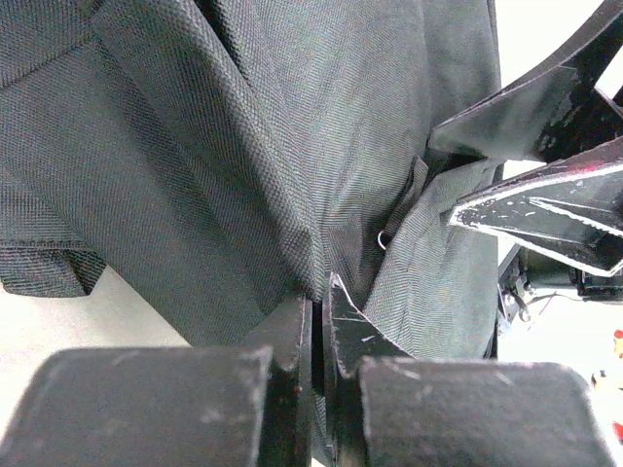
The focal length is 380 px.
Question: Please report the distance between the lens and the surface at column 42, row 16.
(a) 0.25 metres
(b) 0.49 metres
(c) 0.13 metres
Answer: c

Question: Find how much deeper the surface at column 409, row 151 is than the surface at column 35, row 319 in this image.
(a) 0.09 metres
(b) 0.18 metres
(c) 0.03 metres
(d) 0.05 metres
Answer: a

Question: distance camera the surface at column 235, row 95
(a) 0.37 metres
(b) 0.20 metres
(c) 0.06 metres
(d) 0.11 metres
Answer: d

